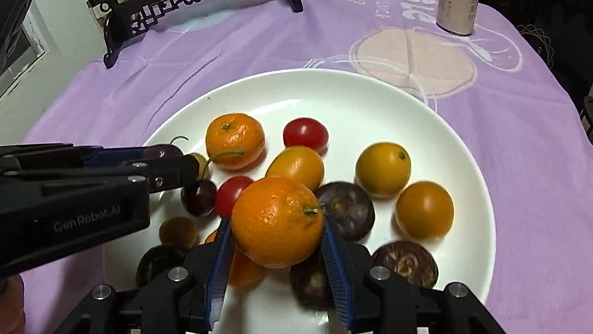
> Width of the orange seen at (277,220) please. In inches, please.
1.5 inches.
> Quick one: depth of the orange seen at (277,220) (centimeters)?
9.9 centimeters.
